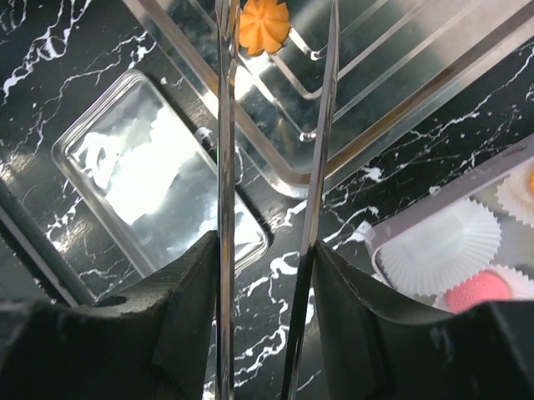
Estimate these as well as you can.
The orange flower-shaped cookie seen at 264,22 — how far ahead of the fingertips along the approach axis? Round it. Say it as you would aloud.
Seven inches

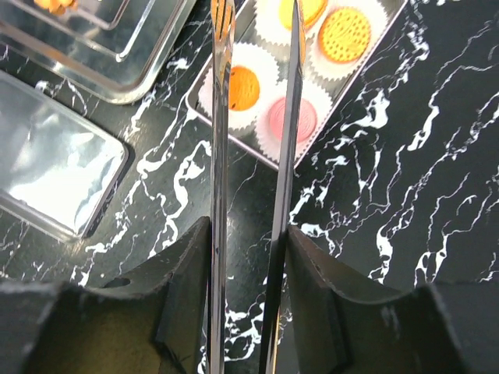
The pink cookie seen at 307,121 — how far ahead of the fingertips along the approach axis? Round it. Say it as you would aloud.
Six inches

